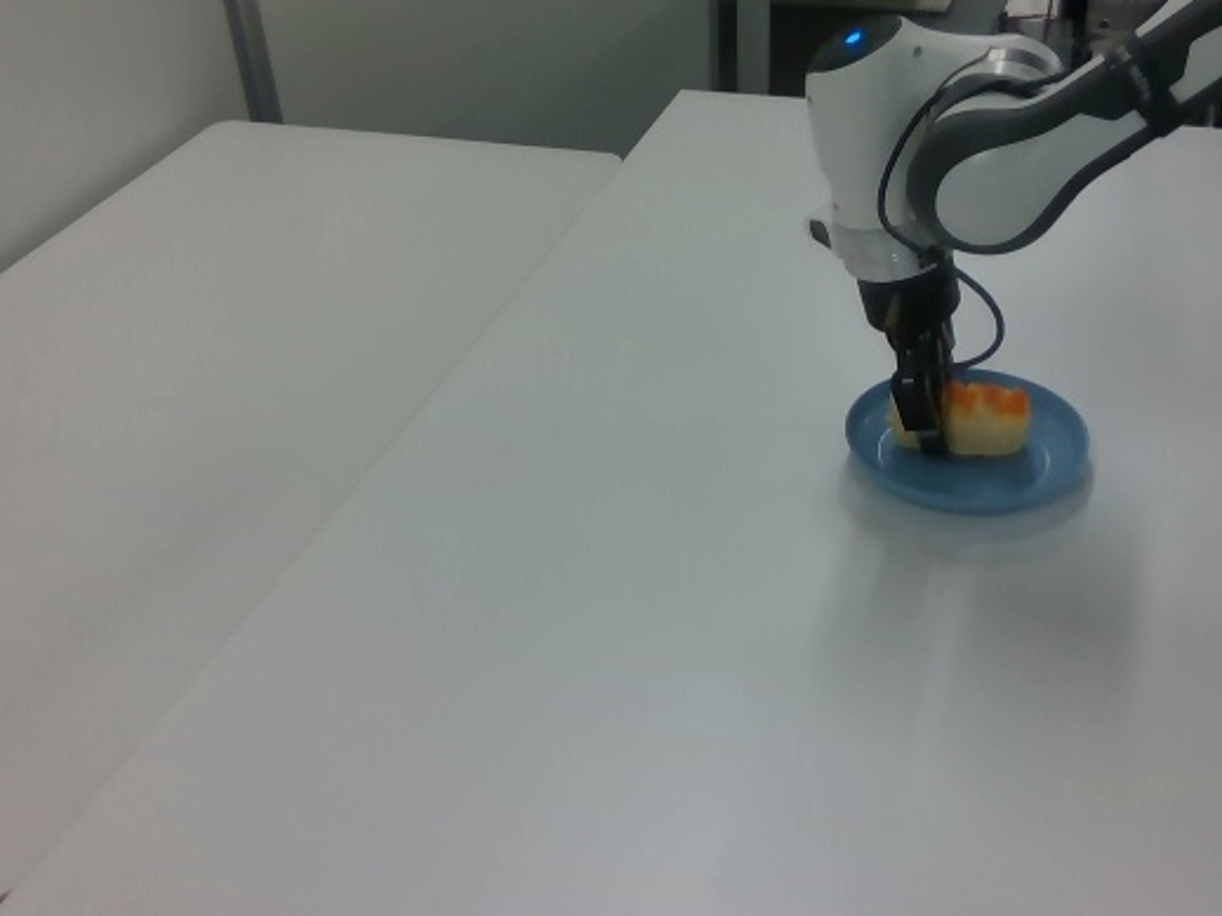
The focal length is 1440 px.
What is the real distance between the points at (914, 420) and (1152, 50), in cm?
36.3
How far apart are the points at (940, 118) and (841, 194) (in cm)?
11.7
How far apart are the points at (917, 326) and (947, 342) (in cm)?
7.9
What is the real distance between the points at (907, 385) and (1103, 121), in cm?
27.8
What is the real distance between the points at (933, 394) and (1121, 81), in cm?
33.2
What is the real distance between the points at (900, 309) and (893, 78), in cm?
18.7
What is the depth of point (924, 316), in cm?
110.7
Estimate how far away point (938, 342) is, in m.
1.139
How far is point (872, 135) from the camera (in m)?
1.009
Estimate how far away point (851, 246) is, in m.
1.083
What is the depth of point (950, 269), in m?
1.104
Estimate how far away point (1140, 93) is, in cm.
87.4
